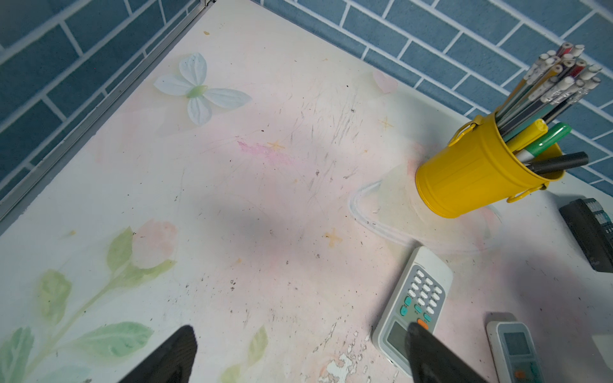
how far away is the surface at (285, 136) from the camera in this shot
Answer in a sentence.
Seen from the camera, the surface at (285, 136) lies at a depth of 31 cm.
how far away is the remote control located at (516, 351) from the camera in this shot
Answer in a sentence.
Seen from the camera, the remote control located at (516, 351) lies at a depth of 27 cm.
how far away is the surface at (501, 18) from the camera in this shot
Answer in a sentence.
Seen from the camera, the surface at (501, 18) lies at a depth of 33 cm.
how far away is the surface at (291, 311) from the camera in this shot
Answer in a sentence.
Seen from the camera, the surface at (291, 311) lies at a depth of 23 cm.
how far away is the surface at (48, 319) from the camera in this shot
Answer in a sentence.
Seen from the camera, the surface at (48, 319) lies at a depth of 18 cm.
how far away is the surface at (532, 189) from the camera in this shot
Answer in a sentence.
Seen from the camera, the surface at (532, 189) lies at a depth of 25 cm.
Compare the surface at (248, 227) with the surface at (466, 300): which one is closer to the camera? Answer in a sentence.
Between the surface at (248, 227) and the surface at (466, 300), the lens is nearest to the surface at (248, 227).
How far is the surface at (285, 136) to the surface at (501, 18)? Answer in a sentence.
A straight line from the surface at (285, 136) to the surface at (501, 18) would be 38 cm long.
